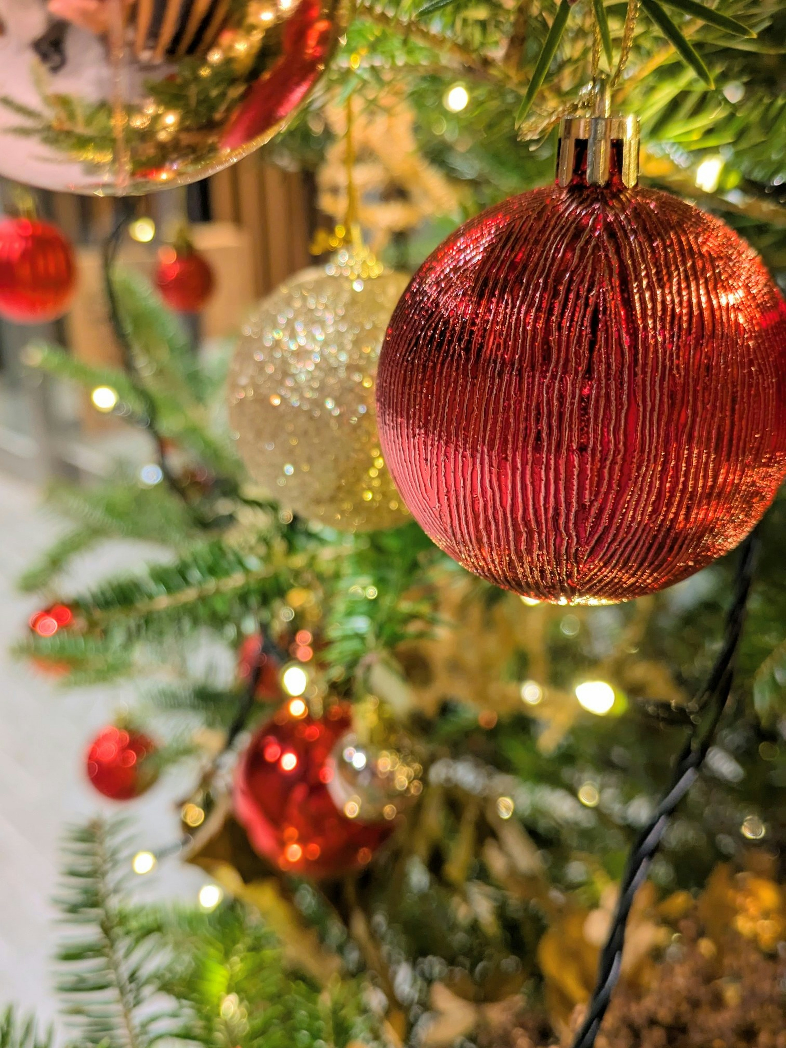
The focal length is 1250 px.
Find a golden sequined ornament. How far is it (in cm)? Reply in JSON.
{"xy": [319, 393], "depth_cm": 35.0}
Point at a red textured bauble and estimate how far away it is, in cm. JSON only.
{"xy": [302, 796], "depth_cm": 48.6}
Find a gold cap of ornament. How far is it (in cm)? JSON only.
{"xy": [599, 141], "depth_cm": 27.0}
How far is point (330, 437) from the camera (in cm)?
35.1
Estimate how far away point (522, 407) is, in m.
0.26
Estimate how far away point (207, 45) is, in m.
0.25
